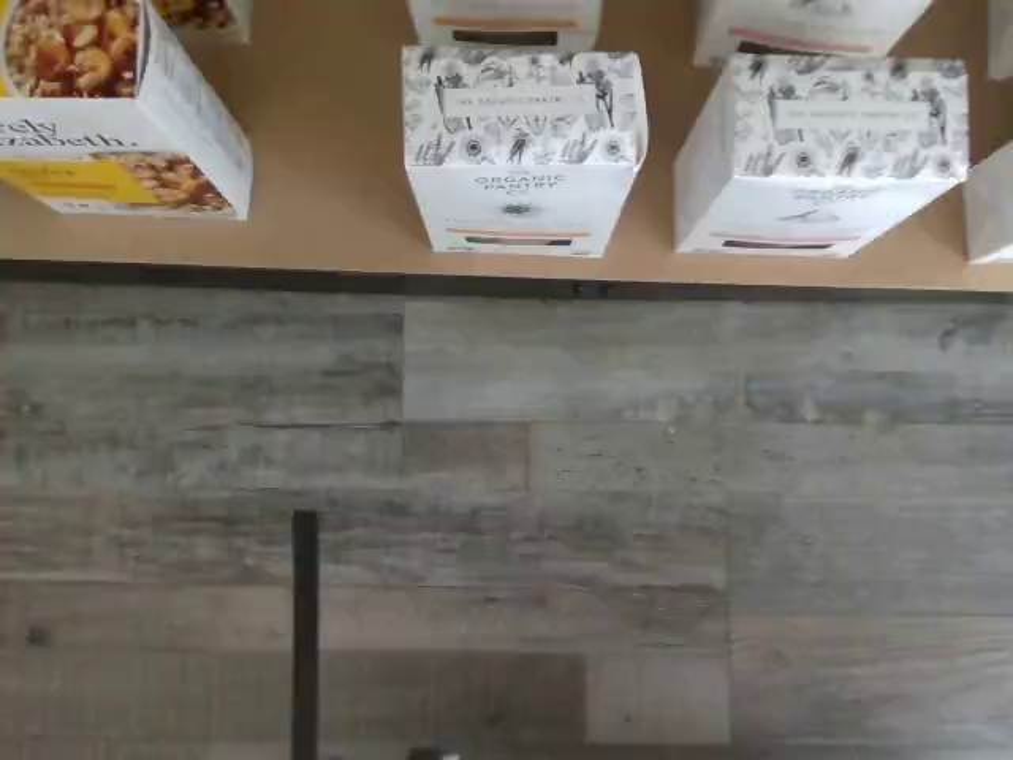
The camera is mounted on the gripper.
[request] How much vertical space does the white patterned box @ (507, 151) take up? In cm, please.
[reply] ~19.2 centimeters
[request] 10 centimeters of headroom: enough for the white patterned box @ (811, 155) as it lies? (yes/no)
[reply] No
